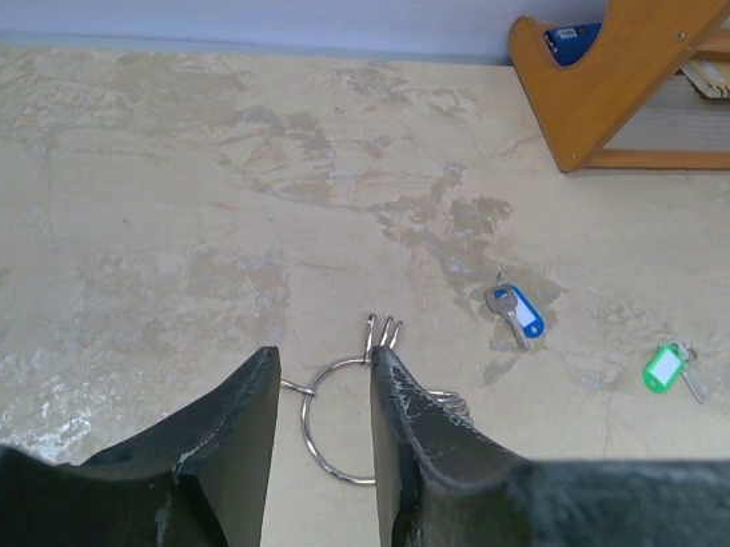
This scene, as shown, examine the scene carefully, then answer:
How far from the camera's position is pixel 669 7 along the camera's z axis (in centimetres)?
37.8

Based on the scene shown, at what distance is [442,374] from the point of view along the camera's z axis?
0.377m

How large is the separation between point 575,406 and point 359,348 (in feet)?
0.550

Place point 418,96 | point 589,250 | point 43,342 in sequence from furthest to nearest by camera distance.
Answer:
point 418,96 → point 589,250 → point 43,342

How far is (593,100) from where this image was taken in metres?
0.454

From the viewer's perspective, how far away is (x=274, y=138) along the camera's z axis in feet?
1.466

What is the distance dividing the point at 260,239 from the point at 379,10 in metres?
0.285

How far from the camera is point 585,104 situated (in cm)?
46.5

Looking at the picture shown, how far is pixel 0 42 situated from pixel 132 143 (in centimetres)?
16.1

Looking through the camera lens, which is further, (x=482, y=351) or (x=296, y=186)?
(x=296, y=186)

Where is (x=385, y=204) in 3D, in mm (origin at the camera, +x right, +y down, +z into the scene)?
(17, -58, 438)

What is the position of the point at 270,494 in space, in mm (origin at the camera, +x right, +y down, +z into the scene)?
(-58, 135, 315)

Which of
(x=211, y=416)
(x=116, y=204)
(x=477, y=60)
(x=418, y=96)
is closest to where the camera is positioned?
(x=211, y=416)

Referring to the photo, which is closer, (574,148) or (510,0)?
(574,148)

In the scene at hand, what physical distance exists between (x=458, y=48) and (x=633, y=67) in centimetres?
20.9

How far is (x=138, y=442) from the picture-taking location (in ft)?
0.260

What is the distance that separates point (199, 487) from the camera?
0.210 ft

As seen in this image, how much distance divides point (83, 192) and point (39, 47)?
0.534 ft

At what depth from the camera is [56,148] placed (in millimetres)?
396

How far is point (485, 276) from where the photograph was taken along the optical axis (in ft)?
1.395

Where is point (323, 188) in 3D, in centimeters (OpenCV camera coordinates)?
(-3.5, -7.1, 43.2)

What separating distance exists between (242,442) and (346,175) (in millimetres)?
372

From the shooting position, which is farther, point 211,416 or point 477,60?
point 477,60
